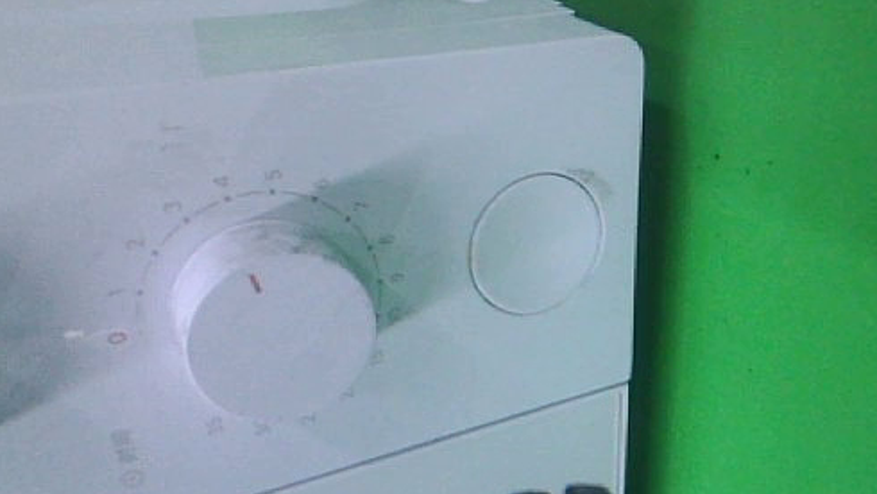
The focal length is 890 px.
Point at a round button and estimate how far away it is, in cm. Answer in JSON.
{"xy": [534, 242], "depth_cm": 20.5}
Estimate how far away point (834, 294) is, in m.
0.180
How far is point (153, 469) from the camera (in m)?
0.191
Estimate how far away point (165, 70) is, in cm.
16.7
